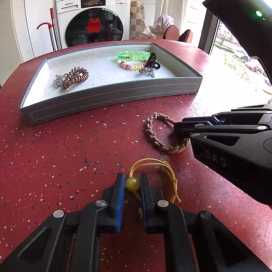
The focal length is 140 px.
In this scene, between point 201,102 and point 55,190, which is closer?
point 55,190

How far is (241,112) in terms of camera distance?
10.4 centimetres

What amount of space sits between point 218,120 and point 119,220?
0.12m

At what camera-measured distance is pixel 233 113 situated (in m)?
0.11

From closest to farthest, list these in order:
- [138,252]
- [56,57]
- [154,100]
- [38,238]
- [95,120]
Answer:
[38,238]
[138,252]
[95,120]
[154,100]
[56,57]

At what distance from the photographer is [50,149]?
14.4 cm

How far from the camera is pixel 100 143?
0.503 feet

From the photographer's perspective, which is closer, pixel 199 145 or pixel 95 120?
pixel 199 145

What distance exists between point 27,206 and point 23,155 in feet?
0.22

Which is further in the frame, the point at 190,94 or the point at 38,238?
the point at 190,94

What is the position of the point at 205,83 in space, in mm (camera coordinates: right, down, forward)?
(158, -119, 266)

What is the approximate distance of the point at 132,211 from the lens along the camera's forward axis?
111 millimetres

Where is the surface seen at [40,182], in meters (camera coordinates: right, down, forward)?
(-0.103, 0.050, 0.117)

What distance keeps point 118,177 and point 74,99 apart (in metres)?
0.12

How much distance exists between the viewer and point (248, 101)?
0.25 m

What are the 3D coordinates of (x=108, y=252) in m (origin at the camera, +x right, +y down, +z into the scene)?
(-0.023, 0.100, 0.085)

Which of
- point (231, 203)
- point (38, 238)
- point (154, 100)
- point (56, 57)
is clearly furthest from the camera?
point (56, 57)

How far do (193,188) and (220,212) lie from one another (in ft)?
0.14

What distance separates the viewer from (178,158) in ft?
0.48

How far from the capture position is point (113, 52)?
0.31 metres

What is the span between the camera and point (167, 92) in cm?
20.8

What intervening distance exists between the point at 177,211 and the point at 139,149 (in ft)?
0.30

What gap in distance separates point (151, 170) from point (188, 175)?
4.1 cm
